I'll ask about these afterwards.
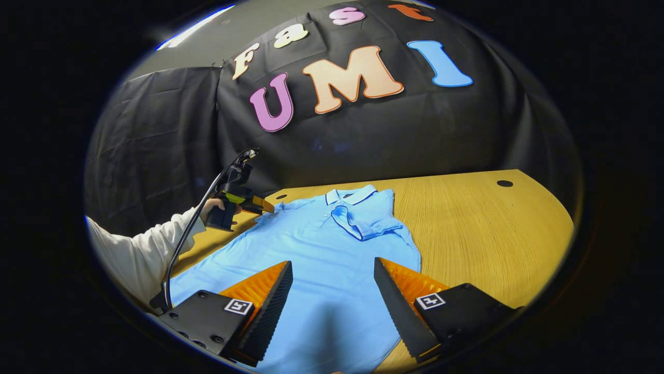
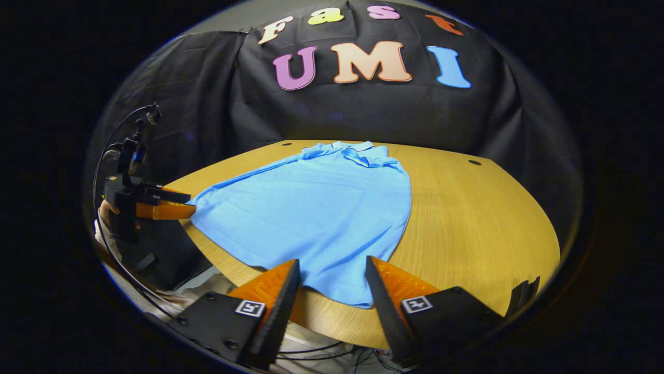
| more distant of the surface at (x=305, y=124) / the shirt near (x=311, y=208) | The surface at (x=305, y=124). |
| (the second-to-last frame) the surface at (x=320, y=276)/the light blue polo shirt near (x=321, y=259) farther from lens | The light blue polo shirt near (x=321, y=259). |
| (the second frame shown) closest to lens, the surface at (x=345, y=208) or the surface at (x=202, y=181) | The surface at (x=345, y=208). |
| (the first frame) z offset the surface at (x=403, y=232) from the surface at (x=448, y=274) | 10.1 cm. |
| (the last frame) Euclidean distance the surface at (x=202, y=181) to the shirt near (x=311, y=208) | 43.8 cm. |
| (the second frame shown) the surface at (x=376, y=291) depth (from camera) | 10.0 cm. |
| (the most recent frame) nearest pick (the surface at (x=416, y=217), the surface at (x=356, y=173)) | The surface at (x=416, y=217). |
